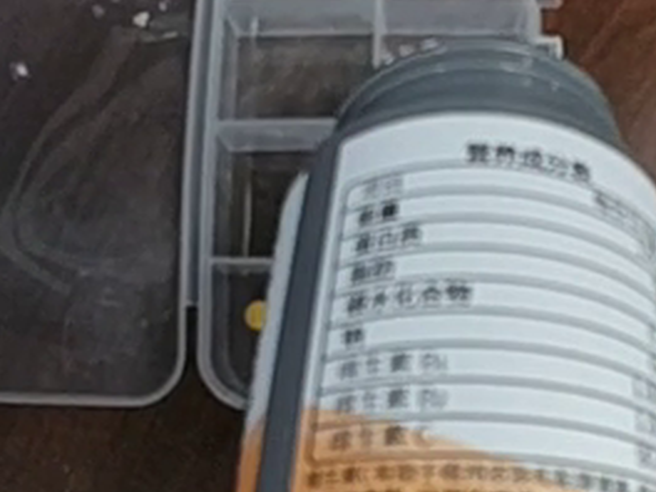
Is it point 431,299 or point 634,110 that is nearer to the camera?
point 431,299

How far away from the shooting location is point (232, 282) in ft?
0.529

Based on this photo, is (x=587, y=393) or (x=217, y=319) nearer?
(x=587, y=393)

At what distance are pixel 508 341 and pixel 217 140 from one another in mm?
101

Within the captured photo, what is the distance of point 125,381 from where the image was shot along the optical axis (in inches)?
6.54

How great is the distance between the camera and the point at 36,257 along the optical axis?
0.561 ft

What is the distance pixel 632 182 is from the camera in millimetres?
88

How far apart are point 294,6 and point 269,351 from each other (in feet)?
0.295

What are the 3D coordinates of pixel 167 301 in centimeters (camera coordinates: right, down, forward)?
(-3.2, 1.1, 16.7)

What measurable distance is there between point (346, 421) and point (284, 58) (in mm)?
105

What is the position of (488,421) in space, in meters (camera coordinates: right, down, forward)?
(0.013, 0.015, 0.069)

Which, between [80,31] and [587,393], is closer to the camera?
[587,393]

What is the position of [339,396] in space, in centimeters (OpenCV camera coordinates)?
(0.1, 1.4, 7.5)

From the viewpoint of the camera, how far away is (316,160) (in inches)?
3.95

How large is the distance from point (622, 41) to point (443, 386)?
0.121 meters

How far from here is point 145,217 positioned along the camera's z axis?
0.169 metres

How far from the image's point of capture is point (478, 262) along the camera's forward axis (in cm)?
7.8

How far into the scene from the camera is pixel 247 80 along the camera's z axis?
16.4 cm

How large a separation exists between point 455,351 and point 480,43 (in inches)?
1.72

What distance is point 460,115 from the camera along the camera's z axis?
8.9 cm

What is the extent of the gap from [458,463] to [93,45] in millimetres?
139
